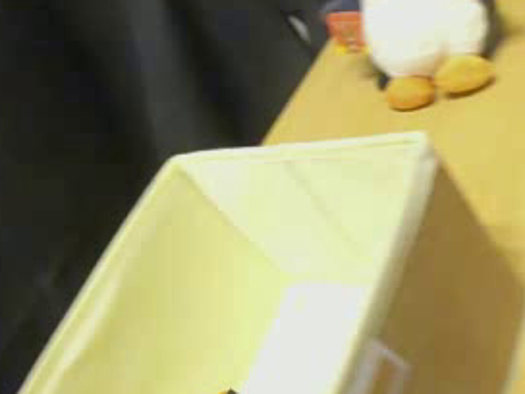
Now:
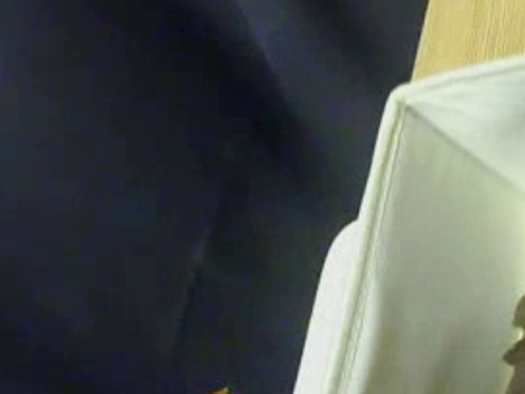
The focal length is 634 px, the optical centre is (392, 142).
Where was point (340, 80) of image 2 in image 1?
hidden
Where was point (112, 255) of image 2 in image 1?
out of view
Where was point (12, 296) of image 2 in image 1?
out of view
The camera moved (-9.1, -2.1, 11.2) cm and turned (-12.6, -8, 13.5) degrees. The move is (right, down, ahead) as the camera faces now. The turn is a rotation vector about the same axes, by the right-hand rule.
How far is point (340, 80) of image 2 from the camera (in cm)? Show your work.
In image 1: hidden, so can't triangulate
Depth by eye ≈ 90.6 cm
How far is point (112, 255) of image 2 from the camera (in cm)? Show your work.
In image 1: out of view, so can't triangulate
Depth by eye ≈ 67.1 cm
